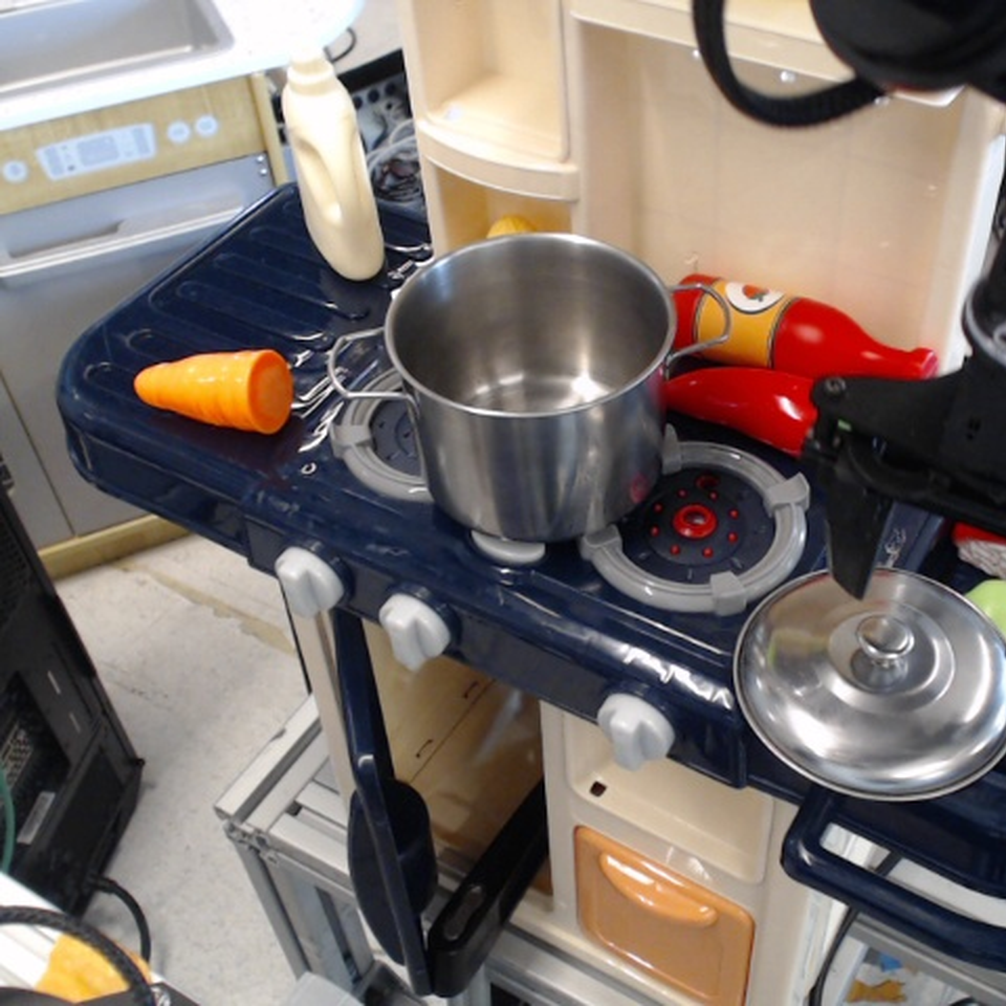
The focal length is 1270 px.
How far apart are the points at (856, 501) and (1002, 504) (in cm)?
3.9
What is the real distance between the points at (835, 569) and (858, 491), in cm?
3.7
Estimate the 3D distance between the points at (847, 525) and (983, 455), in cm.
4.8
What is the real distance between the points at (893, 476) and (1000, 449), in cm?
3.8
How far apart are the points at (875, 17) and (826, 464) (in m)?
0.167
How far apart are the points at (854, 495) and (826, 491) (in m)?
0.008
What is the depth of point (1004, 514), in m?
0.337
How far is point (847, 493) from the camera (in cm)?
34.1
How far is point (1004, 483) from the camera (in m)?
0.319
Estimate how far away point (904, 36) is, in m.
0.180
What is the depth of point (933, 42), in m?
0.180
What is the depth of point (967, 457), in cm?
31.9
